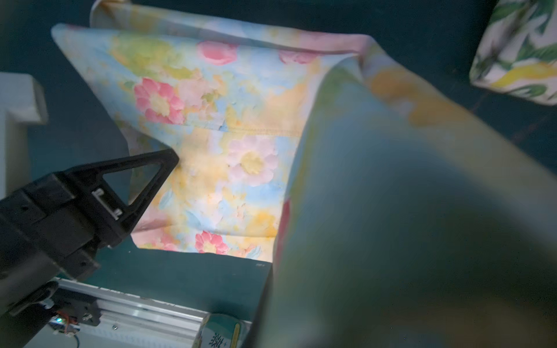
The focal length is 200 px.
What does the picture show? A black robot gripper is at a pale, flower-patterned cloth on a dark green surface, with a metal rail and another patterned cloth near the edges.
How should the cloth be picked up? Pinch an edge and lift gently.
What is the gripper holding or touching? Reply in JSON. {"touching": "flower-patterned cloth"}
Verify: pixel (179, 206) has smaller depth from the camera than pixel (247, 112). no
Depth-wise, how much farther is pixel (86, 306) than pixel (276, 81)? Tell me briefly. 202 millimeters, approximately.
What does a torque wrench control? How tightly a fastener is turned
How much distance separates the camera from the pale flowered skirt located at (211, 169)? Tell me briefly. The depth is 194 millimeters.
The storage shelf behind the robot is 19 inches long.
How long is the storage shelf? 19 inches
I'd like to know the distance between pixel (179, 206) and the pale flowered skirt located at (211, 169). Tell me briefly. 65 millimeters
